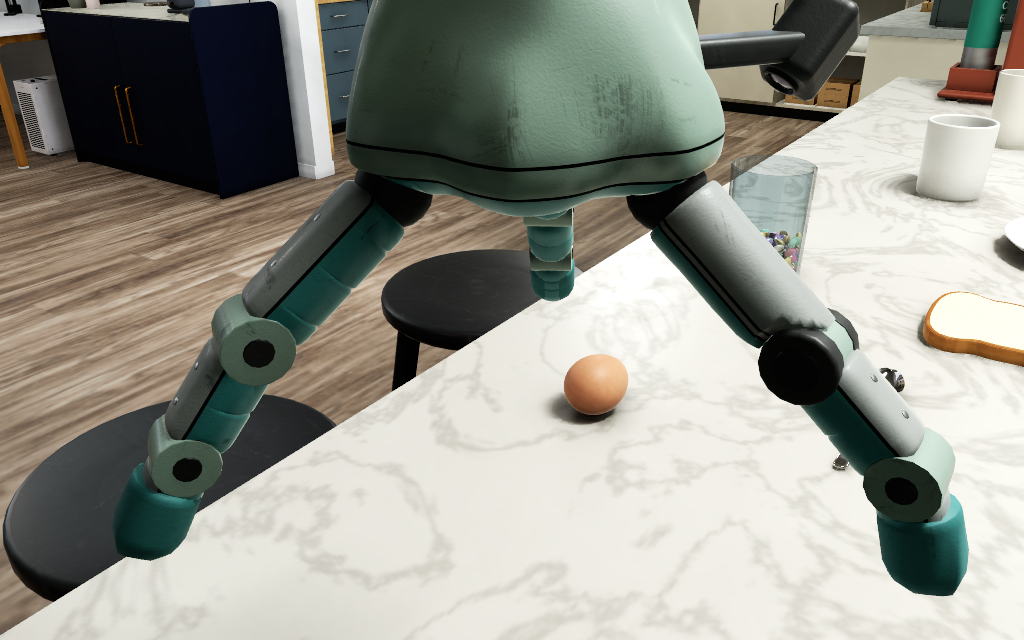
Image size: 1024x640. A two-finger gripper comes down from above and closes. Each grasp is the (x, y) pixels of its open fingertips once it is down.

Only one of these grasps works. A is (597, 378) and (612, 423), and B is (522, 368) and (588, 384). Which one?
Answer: A

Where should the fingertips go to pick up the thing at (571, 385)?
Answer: [[550, 402], [639, 391]]

